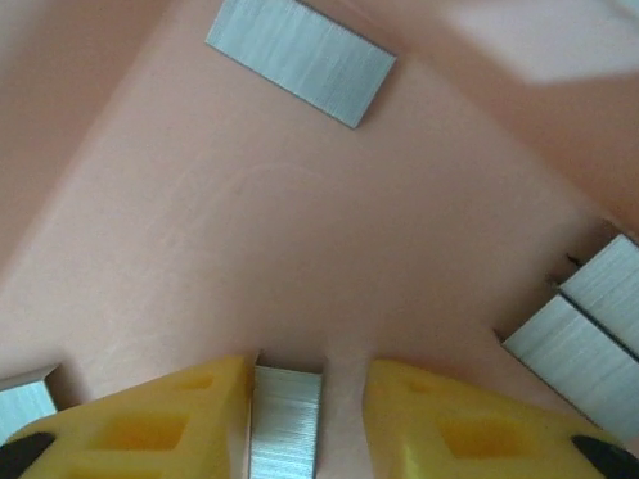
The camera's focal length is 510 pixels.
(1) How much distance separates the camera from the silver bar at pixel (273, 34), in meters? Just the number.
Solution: 0.08
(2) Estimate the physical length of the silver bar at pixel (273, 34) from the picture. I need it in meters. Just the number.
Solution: 0.03
